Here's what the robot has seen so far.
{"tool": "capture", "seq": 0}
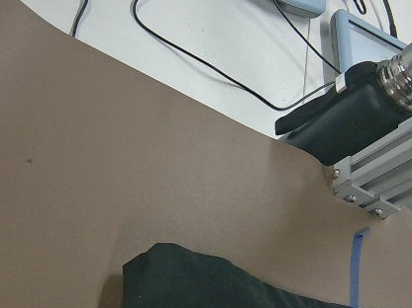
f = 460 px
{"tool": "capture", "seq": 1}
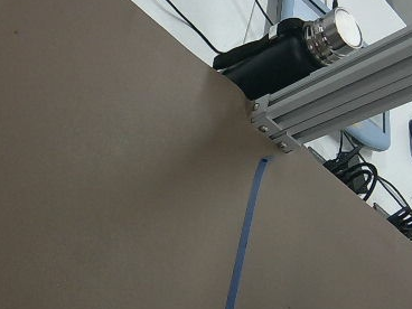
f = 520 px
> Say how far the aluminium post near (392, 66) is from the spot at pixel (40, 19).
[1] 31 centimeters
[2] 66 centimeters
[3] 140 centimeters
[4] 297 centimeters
[1] 31 centimeters
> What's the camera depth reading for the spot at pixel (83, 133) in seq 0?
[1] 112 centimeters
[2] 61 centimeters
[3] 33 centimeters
[3] 33 centimeters
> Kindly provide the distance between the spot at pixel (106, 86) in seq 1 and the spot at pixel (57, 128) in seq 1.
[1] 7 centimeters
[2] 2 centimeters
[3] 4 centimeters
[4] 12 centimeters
[1] 7 centimeters
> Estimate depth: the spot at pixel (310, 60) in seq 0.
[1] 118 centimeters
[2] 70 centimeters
[2] 70 centimeters
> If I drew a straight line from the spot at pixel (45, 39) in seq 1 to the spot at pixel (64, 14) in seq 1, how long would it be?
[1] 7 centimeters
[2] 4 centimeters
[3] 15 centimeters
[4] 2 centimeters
[2] 4 centimeters
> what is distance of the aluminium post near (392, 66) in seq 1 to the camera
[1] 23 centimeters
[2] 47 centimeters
[2] 47 centimeters
